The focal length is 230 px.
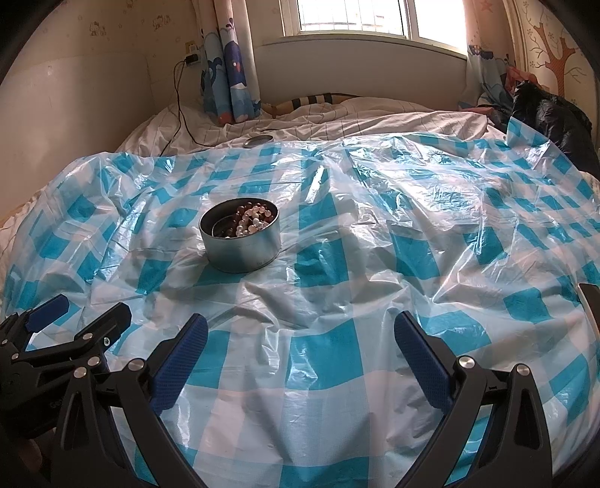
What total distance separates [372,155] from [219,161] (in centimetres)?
39.5

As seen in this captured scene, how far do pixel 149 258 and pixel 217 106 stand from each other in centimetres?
77.1

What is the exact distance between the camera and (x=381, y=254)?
0.224 m

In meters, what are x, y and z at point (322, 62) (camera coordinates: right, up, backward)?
(0.098, 0.876, -0.801)

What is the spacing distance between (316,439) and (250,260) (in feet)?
0.623

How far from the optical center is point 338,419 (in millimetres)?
110

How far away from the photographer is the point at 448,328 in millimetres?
147

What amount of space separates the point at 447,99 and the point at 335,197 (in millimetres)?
1169

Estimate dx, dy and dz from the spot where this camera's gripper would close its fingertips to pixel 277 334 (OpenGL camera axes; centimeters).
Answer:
(-2.1, -3.4, -5.8)

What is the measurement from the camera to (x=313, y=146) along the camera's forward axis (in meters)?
0.598

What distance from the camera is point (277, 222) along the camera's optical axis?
261mm

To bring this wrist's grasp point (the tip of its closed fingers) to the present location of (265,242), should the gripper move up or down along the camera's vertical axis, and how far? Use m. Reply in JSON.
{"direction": "up", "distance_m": 0.047}

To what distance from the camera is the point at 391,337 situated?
0.490 feet

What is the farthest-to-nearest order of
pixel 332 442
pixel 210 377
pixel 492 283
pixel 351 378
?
1. pixel 492 283
2. pixel 210 377
3. pixel 351 378
4. pixel 332 442

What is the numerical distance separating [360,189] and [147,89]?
4.173ft

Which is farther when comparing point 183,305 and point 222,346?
point 183,305

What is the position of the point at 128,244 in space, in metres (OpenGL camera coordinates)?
(-0.280, 0.012, -0.297)

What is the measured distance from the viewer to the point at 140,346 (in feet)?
0.547

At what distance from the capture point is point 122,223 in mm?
316

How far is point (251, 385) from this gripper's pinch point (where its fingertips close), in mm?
76

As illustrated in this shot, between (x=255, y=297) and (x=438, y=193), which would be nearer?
(x=255, y=297)

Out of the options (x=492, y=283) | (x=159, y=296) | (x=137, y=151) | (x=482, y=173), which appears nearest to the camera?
(x=492, y=283)

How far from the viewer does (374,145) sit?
1.647 ft

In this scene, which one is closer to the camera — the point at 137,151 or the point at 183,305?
the point at 183,305

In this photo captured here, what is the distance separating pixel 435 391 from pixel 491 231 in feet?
0.902

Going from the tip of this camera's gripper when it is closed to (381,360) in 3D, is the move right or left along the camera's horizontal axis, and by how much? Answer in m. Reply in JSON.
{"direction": "right", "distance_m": 0.052}

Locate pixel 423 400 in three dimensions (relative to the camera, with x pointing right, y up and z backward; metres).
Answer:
(0.080, -0.098, -0.113)
